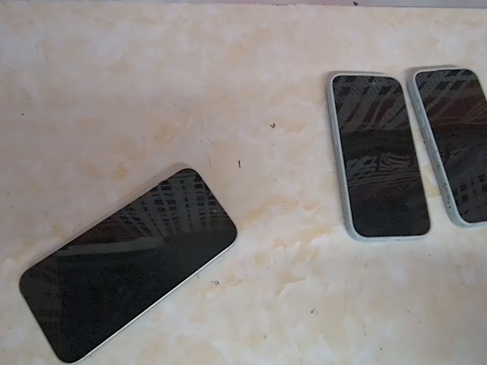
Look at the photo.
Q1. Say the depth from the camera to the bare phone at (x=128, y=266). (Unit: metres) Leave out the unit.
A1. 0.254

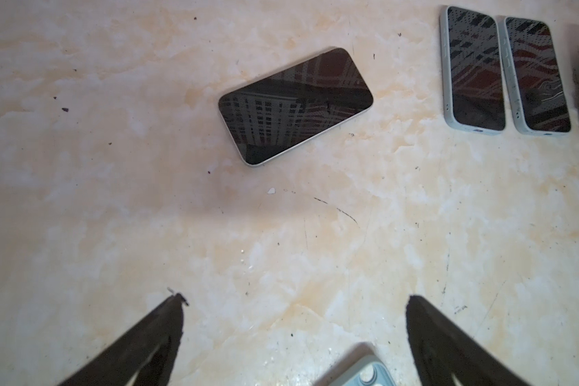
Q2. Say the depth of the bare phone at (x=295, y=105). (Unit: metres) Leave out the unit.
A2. 0.224

